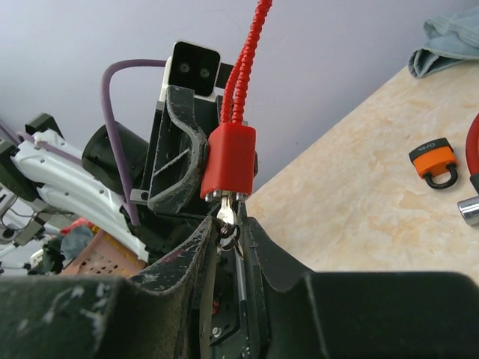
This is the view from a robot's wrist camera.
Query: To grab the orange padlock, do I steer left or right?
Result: right
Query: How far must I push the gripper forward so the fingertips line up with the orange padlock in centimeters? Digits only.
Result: 16.5
